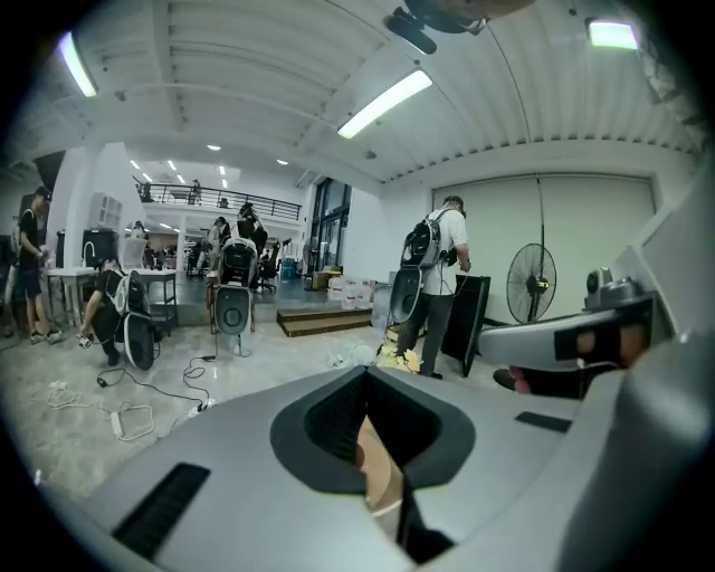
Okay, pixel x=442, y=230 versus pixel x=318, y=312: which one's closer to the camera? pixel x=442, y=230
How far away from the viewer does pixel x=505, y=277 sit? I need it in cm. about 195 centimeters
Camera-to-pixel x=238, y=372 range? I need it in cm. about 117 centimeters
